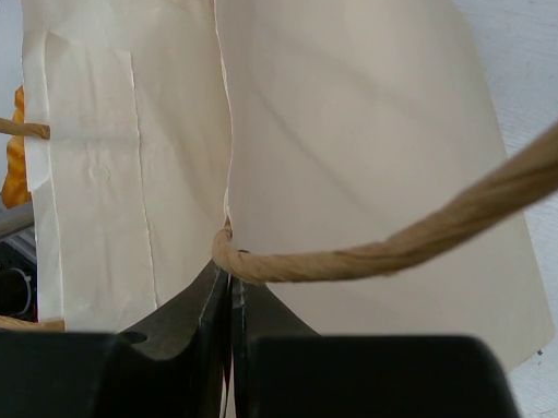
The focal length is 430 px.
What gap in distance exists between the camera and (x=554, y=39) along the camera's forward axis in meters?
0.340

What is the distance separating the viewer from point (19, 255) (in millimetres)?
608

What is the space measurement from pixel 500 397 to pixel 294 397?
15 mm

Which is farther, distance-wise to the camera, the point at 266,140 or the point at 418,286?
the point at 418,286

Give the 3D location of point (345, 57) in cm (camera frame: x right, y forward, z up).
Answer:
(5.2, 34.3, 12.0)

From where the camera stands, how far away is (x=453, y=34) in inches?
14.23

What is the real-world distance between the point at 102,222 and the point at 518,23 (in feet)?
1.157

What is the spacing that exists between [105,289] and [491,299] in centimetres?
29.1

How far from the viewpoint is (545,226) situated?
340 mm

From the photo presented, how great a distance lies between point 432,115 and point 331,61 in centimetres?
9.2

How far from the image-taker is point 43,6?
0.550 ft

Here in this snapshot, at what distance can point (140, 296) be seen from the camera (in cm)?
18.0

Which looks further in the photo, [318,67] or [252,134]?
[318,67]

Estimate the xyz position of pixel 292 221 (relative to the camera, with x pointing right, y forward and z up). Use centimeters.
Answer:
(0.9, 31.1, -0.9)

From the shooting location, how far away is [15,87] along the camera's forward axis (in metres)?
0.624

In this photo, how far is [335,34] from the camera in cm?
34.3

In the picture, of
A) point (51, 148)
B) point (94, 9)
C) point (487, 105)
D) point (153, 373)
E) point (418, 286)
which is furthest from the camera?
point (487, 105)

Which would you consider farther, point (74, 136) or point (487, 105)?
point (487, 105)

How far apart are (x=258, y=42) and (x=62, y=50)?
6.72 inches

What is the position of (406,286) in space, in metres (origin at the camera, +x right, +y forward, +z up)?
(0.097, 0.332, -0.059)

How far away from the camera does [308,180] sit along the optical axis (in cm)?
32.1

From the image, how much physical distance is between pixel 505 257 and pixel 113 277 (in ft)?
0.970

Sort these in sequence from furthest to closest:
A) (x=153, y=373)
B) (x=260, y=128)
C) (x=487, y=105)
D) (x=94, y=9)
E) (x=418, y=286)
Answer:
1. (x=487, y=105)
2. (x=418, y=286)
3. (x=260, y=128)
4. (x=94, y=9)
5. (x=153, y=373)
